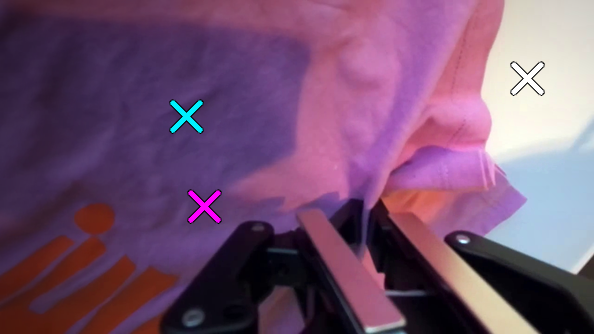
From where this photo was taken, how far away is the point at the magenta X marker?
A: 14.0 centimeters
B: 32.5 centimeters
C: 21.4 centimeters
A
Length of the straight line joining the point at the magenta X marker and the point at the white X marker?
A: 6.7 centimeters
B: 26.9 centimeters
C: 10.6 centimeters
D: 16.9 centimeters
D
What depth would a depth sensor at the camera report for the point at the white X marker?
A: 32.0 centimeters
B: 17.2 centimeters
B
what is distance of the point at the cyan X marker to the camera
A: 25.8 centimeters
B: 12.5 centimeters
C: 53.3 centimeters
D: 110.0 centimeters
B
